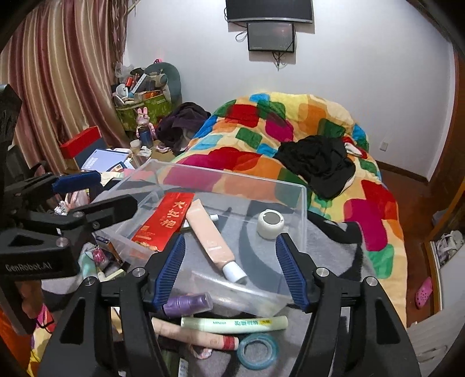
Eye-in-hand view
### If the photo were read like a map with north at the top, which of the green-white tube located at (209,325) or the red packet located at (154,235) would be further north?
the red packet

### Tapping the white tape roll on its left side as the camera sees it: will that move the white tape roll away from the beige tube located at (200,223)?
yes

### Which direction should the white tape roll be nudged, left or right, to bring it sideways toward the red packet located at (154,235) in the picture?
left

